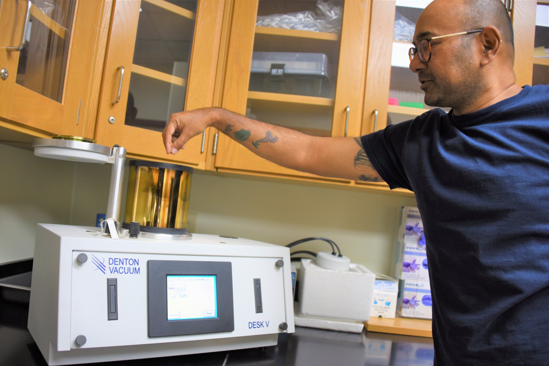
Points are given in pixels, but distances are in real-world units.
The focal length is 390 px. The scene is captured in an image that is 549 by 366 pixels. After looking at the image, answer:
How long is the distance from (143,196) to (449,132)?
0.79 m

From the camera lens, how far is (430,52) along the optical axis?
3.04ft

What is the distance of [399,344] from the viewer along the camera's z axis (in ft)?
4.04

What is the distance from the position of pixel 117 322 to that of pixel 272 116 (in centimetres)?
85

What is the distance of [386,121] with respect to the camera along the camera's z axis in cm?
133

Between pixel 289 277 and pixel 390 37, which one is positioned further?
pixel 390 37

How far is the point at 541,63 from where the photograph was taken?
133 cm

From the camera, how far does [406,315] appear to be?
1442 mm

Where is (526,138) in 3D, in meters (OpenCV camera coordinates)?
(0.53, -0.09, 0.81)

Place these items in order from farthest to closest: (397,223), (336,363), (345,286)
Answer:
(397,223) → (345,286) → (336,363)

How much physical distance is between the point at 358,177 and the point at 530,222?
0.47 m

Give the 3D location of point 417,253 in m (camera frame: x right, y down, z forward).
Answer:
(0.54, 0.27, 1.46)

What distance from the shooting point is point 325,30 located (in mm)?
1384

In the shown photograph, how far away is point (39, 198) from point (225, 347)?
36.5 inches

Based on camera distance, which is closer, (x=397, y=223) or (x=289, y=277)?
(x=289, y=277)

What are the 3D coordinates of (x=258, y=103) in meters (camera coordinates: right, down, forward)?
(-0.06, -0.28, 1.36)

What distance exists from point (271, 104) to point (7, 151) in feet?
2.84

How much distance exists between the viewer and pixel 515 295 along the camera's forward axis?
0.72 m

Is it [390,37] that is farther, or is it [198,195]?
[198,195]

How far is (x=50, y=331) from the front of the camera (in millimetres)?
759

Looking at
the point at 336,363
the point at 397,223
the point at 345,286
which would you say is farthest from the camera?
the point at 397,223

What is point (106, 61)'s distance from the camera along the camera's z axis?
1153 mm

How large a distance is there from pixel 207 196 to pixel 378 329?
0.84 metres
